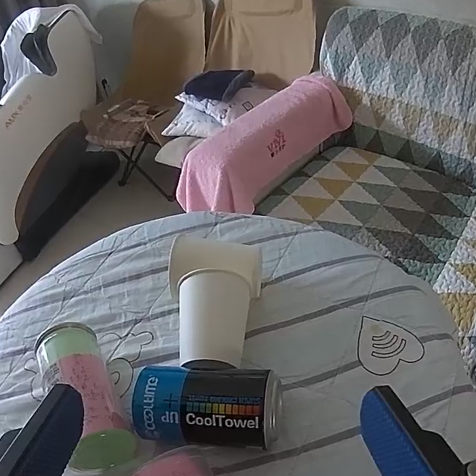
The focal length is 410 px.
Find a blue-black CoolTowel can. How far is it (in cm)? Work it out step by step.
Location: (178, 404)
Edges: (203, 444), (208, 370)
Size in pixels = √((208 − 203)² + (444 − 370)²) = 74 px
Physical size ≈ 5.7 cm
Distance = focal length × physical size ÷ size in pixels = 410 × 5.7 ÷ 74 = 31.6 cm
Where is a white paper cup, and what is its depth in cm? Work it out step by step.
Location: (214, 298)
Edges: (179, 316), (247, 319)
Size in pixels = √((247 − 179)² + (319 − 316)²) = 68 px
Physical size ≈ 6.0 cm
Distance = focal length × physical size ÷ size in pixels = 410 × 6.0 ÷ 68 = 36.2 cm
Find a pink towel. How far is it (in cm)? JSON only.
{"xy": [239, 161], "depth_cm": 95.9}
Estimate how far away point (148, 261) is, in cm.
49.8
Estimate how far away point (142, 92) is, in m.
1.893
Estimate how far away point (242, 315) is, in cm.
36.6
